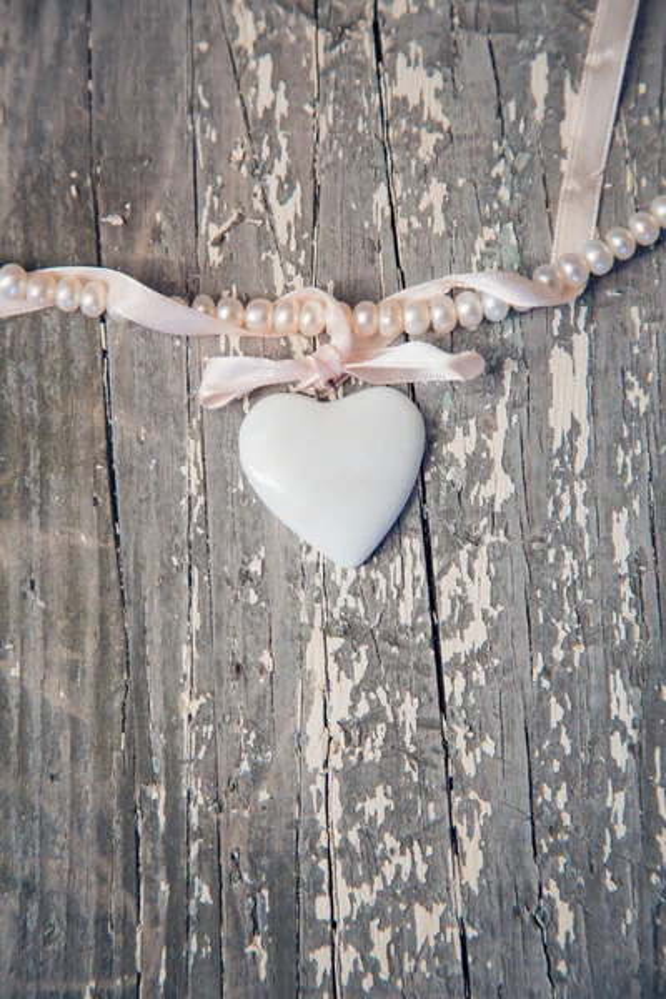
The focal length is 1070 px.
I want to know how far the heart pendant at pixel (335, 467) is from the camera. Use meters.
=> Roughly 0.233 m.
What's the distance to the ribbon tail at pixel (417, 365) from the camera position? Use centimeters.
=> Roughly 23.3 cm.
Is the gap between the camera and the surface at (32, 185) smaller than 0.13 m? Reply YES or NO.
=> NO
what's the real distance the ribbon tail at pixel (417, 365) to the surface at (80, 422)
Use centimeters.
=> It comes to 8.0 cm.
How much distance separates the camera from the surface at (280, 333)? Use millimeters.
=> Depth: 244 mm.
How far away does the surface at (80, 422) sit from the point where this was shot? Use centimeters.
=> Roughly 25.1 cm.
